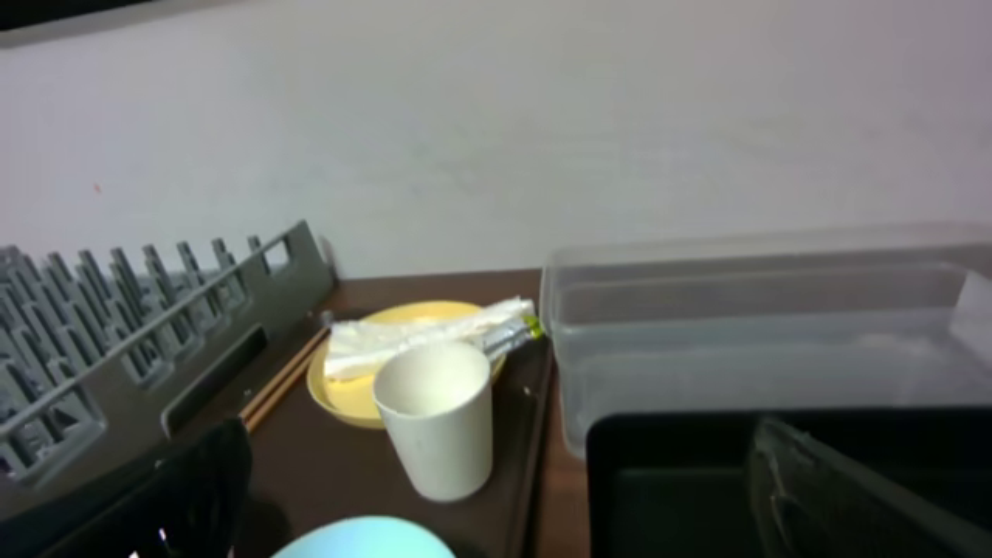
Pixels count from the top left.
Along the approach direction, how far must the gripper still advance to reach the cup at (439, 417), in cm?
15.2 centimetres

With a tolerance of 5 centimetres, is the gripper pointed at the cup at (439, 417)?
no

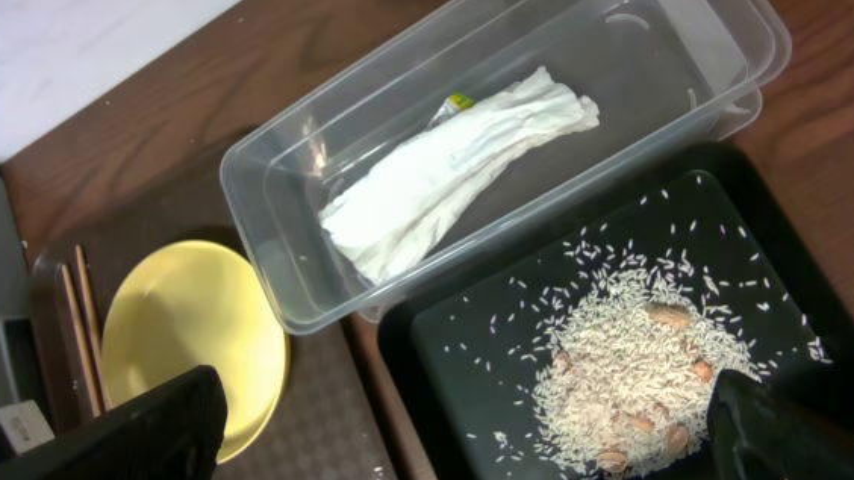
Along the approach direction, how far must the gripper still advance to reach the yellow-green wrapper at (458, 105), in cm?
27.8 centimetres

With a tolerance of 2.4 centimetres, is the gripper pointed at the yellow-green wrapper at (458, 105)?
yes

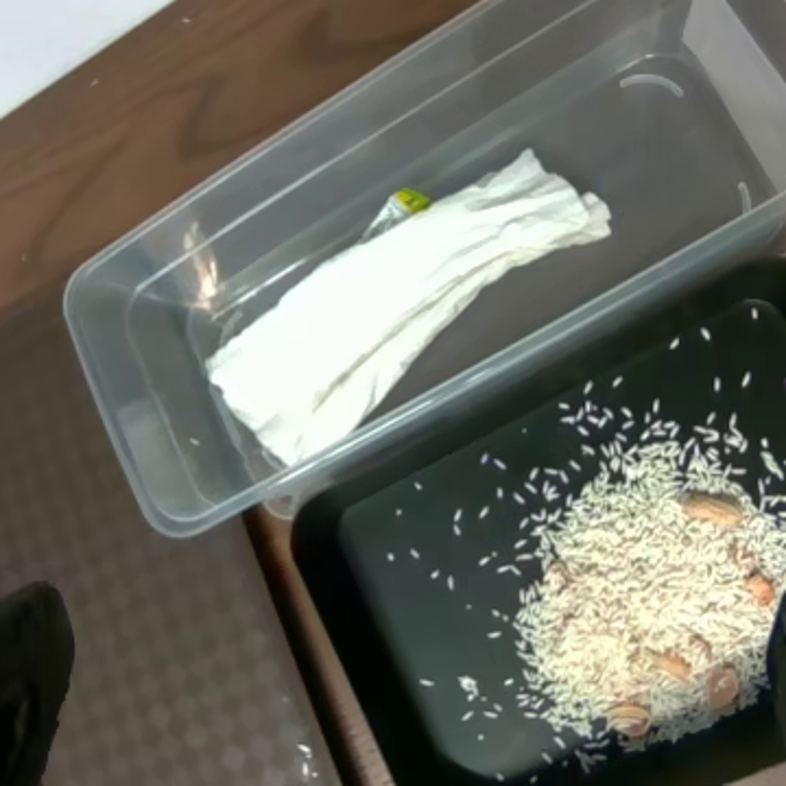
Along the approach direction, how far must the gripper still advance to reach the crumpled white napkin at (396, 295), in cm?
25.6 centimetres

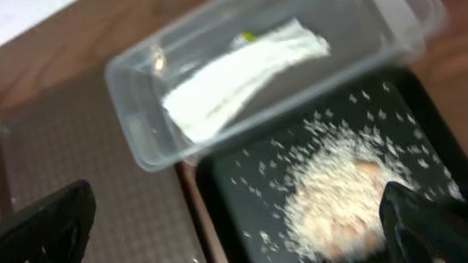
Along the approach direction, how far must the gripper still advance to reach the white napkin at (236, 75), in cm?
25.4 centimetres

